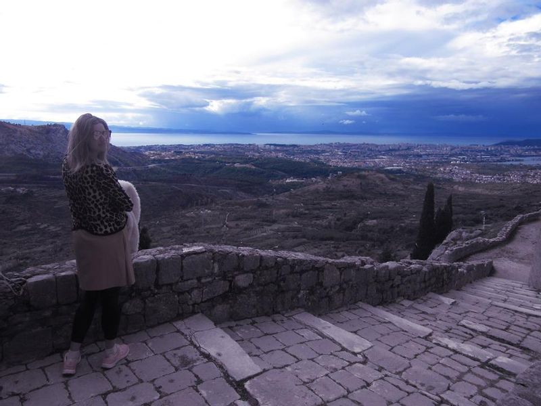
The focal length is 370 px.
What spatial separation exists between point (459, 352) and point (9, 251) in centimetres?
2510

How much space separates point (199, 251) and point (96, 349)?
1.37 m

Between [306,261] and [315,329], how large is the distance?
1.03m

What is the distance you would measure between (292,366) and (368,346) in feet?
3.91

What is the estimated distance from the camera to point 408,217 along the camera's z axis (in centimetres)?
3719

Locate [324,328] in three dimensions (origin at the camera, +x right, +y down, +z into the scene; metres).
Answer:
(0.68, 1.57, 4.65)

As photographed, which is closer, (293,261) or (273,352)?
(273,352)

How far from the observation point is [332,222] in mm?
36469

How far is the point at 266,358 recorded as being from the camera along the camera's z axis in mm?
3709

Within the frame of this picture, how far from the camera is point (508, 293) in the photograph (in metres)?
9.92

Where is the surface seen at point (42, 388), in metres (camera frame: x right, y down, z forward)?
(-1.75, 1.43, 2.87)

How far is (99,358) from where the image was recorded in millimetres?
3301

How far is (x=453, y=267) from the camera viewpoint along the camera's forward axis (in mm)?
9750

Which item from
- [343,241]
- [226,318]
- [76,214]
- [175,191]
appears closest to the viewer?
[76,214]

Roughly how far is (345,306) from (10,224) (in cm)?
3115

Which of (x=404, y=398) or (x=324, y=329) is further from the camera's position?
(x=324, y=329)

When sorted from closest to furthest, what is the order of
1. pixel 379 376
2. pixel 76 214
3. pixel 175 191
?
1. pixel 76 214
2. pixel 379 376
3. pixel 175 191

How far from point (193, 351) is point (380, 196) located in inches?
2199

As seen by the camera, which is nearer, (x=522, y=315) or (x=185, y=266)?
(x=185, y=266)

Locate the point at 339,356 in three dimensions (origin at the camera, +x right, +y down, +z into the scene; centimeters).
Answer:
(73, 163, 395)

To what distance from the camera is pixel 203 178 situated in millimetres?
65688

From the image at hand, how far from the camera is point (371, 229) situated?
32.6 meters

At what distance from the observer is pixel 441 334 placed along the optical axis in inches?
223
